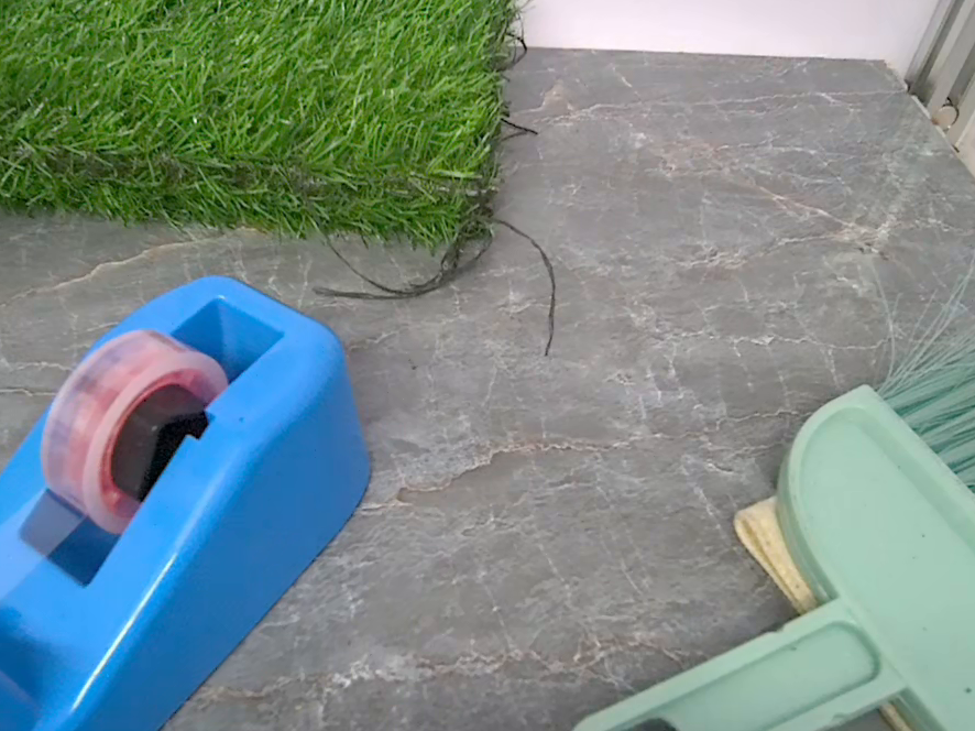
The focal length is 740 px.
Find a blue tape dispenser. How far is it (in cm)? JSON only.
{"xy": [182, 483], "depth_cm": 15.6}
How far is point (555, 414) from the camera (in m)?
0.23
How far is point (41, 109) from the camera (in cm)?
26.0
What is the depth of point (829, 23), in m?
0.39
